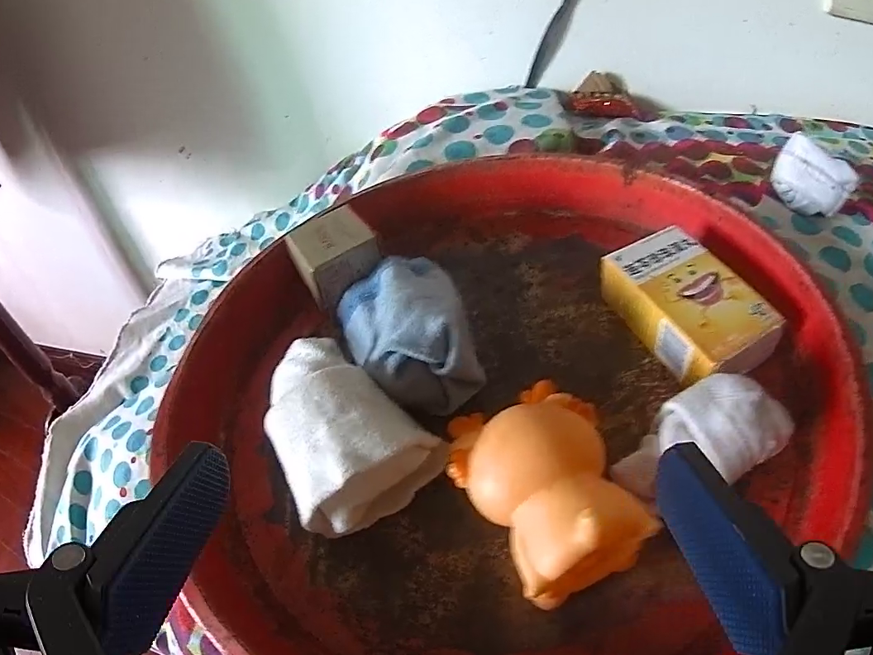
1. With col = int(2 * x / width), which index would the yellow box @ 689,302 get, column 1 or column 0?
Column 1.
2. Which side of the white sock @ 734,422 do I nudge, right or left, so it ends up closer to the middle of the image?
Right.
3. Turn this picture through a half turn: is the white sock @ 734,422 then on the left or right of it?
Left.
